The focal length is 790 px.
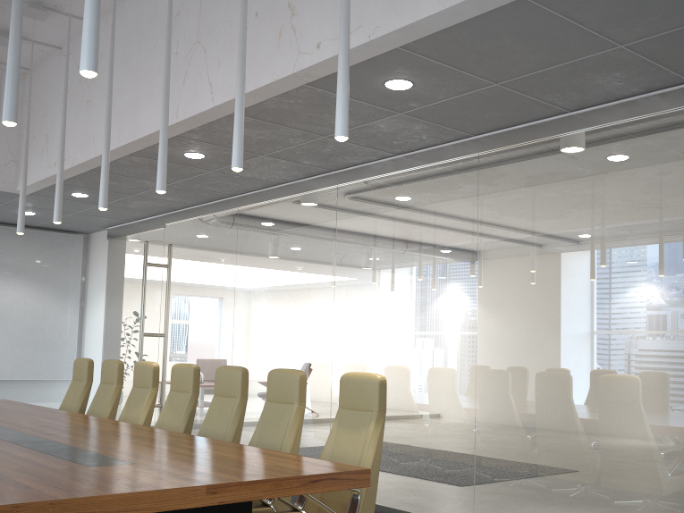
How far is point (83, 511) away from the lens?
3356 mm

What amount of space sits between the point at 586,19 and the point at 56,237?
429 inches

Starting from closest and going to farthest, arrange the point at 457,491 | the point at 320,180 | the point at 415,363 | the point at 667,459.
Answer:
the point at 667,459 → the point at 457,491 → the point at 415,363 → the point at 320,180

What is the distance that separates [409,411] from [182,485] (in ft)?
13.2

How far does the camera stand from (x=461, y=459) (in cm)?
689

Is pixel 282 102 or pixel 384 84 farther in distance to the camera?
pixel 282 102

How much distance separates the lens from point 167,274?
1150 cm

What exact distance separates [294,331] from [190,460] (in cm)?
446

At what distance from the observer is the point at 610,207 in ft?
19.7

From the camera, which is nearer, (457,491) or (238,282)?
(457,491)

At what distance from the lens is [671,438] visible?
5444 mm

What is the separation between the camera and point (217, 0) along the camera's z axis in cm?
659

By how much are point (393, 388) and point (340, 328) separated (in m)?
1.03

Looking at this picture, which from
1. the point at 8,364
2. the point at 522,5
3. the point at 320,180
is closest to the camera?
the point at 522,5

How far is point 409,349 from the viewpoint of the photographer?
753 centimetres

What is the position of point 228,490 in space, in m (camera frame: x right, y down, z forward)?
(-0.55, 1.13, 3.81)

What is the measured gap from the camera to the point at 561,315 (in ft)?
20.5

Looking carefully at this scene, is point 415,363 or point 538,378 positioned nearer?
point 538,378

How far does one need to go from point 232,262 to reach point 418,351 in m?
3.55

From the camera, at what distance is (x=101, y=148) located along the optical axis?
26.9 ft

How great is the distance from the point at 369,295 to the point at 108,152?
9.69 ft

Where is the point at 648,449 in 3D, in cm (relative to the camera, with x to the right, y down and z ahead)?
(219, 137, 556)

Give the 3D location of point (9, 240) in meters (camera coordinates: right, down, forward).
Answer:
(-5.39, -0.25, 13.01)
